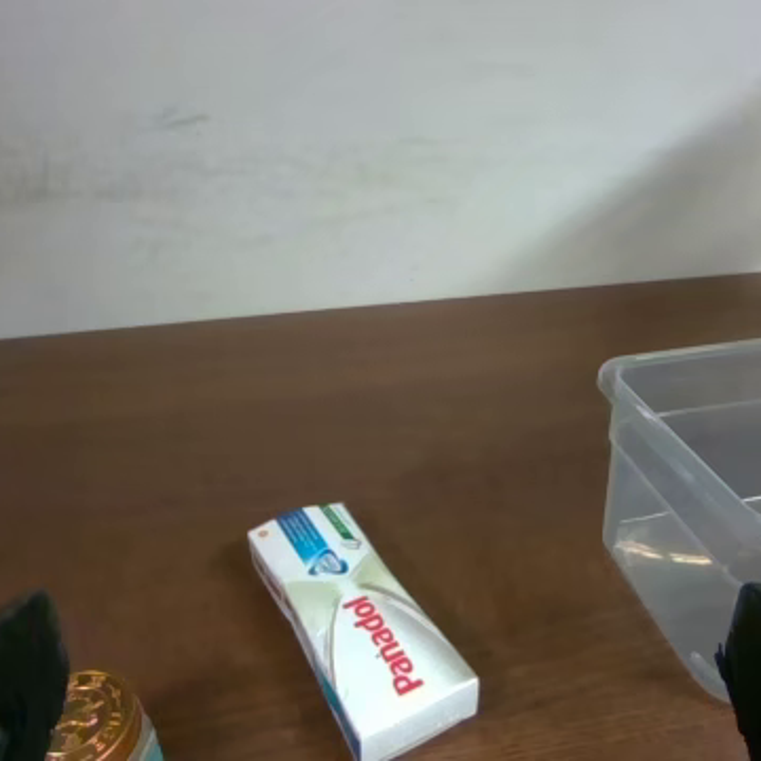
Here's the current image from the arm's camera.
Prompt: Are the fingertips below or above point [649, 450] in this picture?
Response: below

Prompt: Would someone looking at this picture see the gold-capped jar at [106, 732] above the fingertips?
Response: no

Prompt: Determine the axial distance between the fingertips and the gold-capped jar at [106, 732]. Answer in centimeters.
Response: 7.0 cm

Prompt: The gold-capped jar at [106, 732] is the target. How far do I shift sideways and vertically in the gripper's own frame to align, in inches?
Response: 3.6 in left, 4.6 in down

